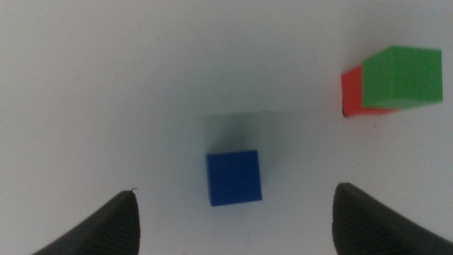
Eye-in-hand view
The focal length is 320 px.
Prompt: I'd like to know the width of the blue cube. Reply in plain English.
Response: I'd estimate 4.8 cm.

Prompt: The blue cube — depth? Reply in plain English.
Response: I'd say 30.2 cm.

